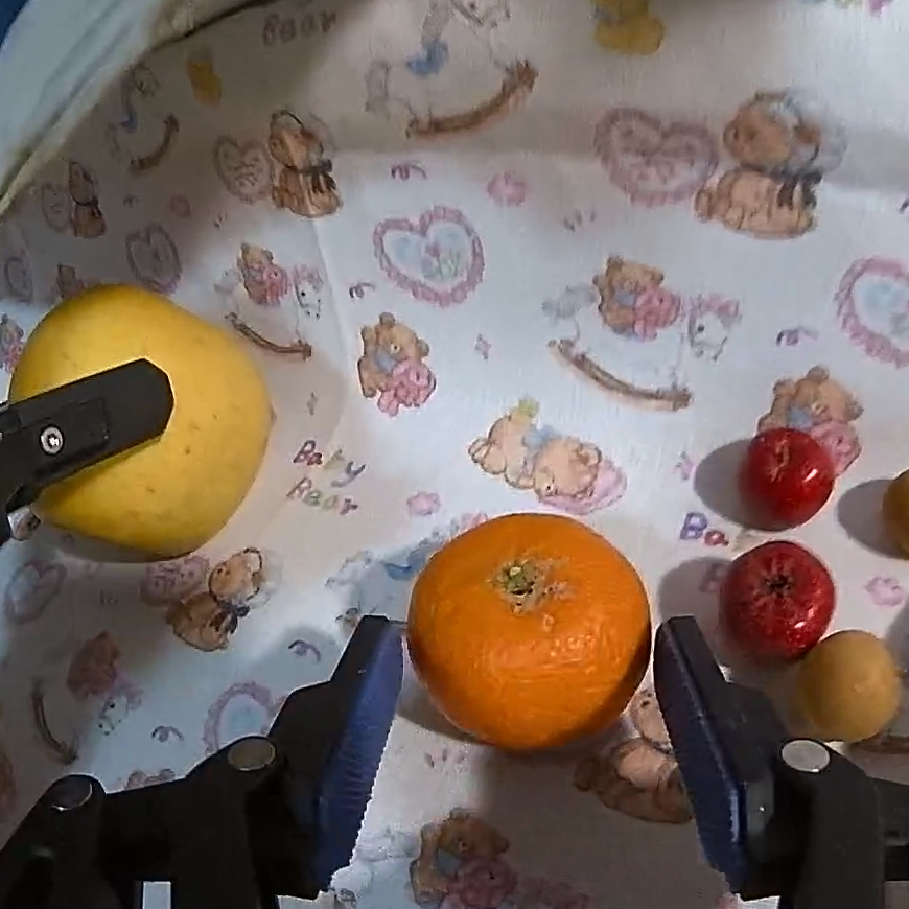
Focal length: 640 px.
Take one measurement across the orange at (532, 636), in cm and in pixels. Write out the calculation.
Physical size ≈ 4.6 cm
Edge pixels: (491, 519), (570, 743)
Apparent size = √((570 - 491)² + (743 - 519)²) = 238 px
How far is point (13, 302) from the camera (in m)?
0.27
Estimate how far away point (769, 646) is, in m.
0.13
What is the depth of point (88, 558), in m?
0.20
